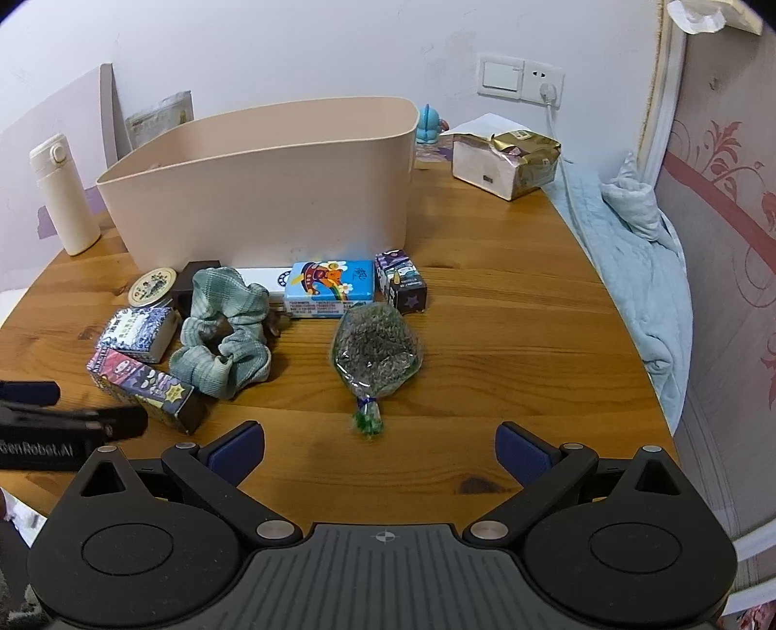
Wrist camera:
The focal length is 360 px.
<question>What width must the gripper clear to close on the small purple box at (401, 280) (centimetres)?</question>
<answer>I'd put it at 3.2 centimetres.</answer>
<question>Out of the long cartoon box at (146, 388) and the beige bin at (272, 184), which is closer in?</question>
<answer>Should be the long cartoon box.</answer>
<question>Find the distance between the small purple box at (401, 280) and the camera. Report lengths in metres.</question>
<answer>Roughly 0.262 metres.</answer>
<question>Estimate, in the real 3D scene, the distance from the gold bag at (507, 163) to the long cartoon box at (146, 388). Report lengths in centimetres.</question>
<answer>approx 42.9 centimetres</answer>
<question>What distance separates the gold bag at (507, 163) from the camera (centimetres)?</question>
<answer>The depth is 38.0 centimetres.</answer>
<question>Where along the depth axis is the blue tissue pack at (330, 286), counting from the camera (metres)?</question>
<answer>About 0.260 metres.</answer>
